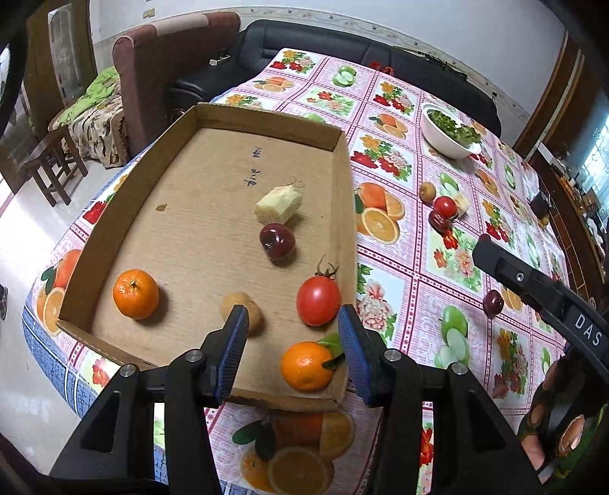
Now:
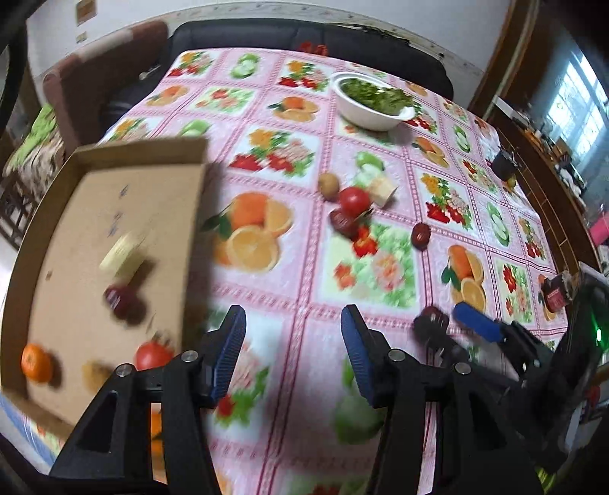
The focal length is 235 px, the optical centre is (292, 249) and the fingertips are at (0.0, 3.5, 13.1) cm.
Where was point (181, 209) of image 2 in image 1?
[320, 181]
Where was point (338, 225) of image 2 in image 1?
[437, 222]
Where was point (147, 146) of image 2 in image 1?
[285, 120]
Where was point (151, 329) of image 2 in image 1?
[310, 270]
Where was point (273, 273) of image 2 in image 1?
[395, 246]
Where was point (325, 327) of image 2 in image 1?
[430, 291]
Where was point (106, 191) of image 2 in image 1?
[233, 148]
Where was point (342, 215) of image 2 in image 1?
[439, 216]
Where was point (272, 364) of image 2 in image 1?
[398, 311]
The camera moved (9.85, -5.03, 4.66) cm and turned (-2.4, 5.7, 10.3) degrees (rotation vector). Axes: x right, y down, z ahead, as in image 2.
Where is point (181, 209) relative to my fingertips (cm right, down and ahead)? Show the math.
In image 1: (320, 181)
Lens distortion: too large to triangulate
Depth by eye ≈ 20.9 cm
Right of the camera ≈ -10.9 cm
Down from the camera ≈ -3.9 cm
Offset = (right, down, depth) - fingertips = (-10.9, -3.9, 20.9) - (0.0, 3.5, 13.1) = (-10.9, -7.4, 7.8) cm
Between the fingers? no
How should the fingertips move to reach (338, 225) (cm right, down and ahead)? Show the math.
In image 1: (437, 222)
Lens distortion: too large to triangulate
Depth by eye ≈ 21.4 cm
Right of the camera = (x - centre x) × depth / focal length = (338 - 292) × 21.4 / 235 = 4.2 cm
Down from the camera = (y - centre y) × depth / focal length = (225 - 249) × 21.4 / 235 = -2.2 cm
Offset = (right, down, depth) - fingertips = (4.2, -2.2, 21.4) - (0.0, 3.5, 13.1) = (4.2, -5.7, 8.3) cm
Between the fingers? no
